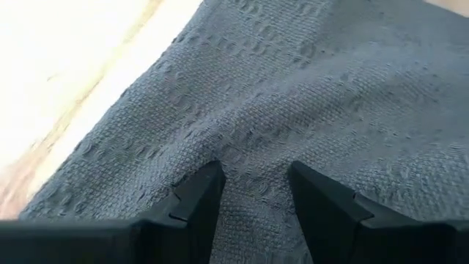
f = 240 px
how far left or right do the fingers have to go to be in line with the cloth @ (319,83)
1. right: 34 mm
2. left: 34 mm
1
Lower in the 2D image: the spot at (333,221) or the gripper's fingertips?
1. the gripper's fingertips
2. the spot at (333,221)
2
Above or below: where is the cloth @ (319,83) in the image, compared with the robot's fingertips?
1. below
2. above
2
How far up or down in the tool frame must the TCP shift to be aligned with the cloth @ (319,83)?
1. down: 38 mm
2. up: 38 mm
2
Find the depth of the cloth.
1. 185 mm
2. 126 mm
2
